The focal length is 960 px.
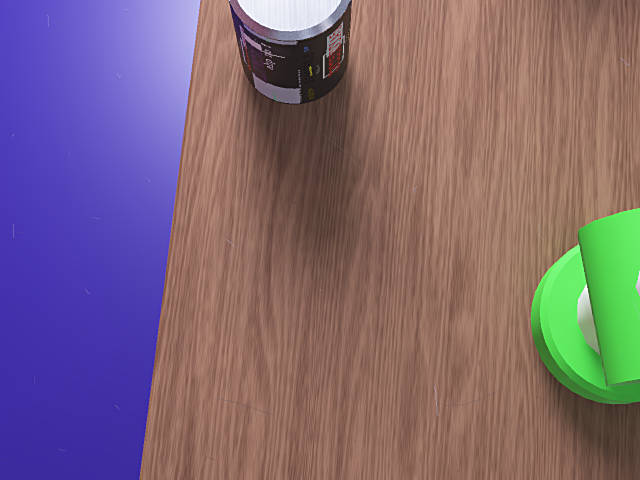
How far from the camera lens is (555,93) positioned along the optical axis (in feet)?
2.165

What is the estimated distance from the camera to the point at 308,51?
57.4 cm

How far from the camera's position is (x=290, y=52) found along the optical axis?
0.571 m

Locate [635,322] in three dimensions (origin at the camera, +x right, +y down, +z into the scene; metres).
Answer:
(0.161, 0.042, 0.493)

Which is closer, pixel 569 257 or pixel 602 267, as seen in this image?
pixel 602 267

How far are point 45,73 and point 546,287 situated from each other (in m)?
0.943

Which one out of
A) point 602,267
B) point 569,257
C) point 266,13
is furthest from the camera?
point 569,257

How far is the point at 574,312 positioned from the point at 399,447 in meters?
0.138

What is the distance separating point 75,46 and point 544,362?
0.946 m

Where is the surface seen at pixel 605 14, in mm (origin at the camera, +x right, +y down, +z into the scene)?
(199, -157, 673)

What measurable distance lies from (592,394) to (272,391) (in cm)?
19.8

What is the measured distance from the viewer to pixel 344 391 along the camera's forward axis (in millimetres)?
615

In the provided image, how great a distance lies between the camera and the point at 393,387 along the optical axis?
61.6 centimetres

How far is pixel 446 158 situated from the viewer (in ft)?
2.132

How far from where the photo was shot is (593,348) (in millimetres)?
585

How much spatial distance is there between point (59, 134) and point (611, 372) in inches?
38.60

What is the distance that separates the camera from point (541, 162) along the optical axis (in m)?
0.649

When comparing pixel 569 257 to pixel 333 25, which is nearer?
pixel 333 25

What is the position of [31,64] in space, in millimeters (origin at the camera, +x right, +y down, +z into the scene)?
(-401, -244, 1341)

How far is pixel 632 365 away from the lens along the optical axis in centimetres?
49.3

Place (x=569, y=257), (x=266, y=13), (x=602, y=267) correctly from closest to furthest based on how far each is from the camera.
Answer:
1. (x=602, y=267)
2. (x=266, y=13)
3. (x=569, y=257)

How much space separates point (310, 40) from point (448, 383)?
23.2cm
